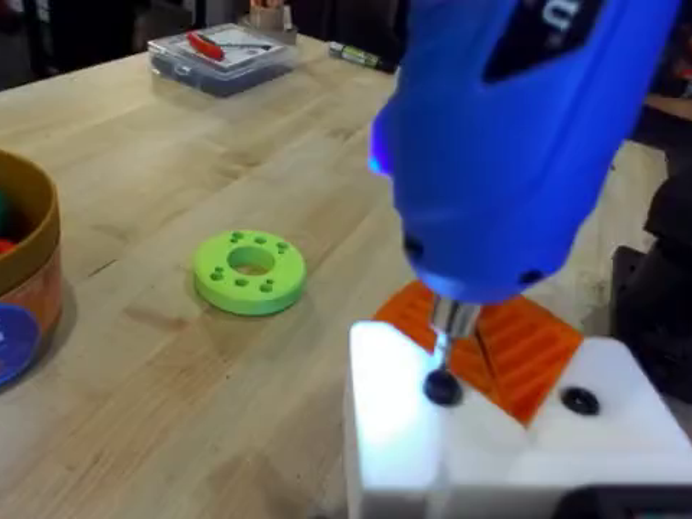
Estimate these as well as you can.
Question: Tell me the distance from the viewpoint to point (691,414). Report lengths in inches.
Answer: It's roughly 15.6 inches from the lens.

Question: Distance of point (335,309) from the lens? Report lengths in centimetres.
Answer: Roughly 41.7 centimetres.

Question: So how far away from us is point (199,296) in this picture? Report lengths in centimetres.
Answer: Looks like 39.7 centimetres.

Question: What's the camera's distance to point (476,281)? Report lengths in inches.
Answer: Maybe 4.0 inches.

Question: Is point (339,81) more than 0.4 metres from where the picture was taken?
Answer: Yes

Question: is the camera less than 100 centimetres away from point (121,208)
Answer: Yes

